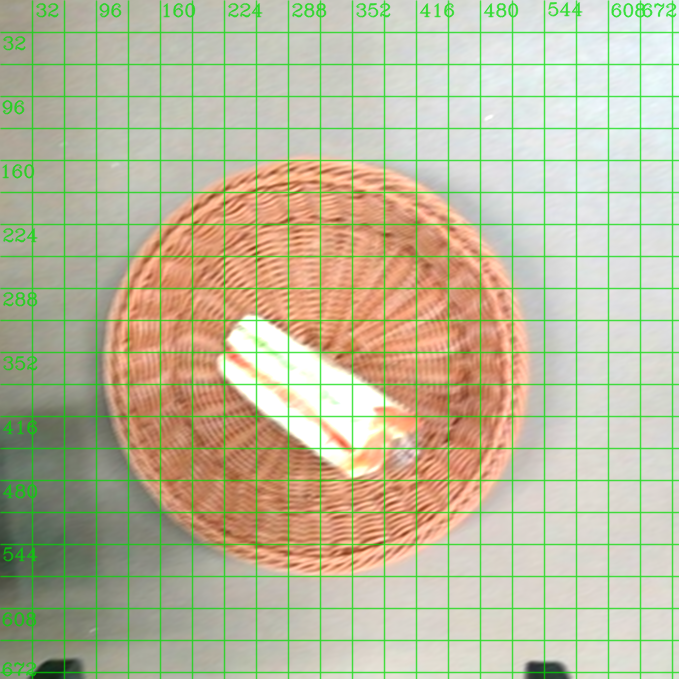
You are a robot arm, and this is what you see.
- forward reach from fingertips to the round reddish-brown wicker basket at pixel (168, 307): 0.393 m
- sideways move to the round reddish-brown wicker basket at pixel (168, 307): left: 0.127 m
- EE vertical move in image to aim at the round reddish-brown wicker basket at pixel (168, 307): up
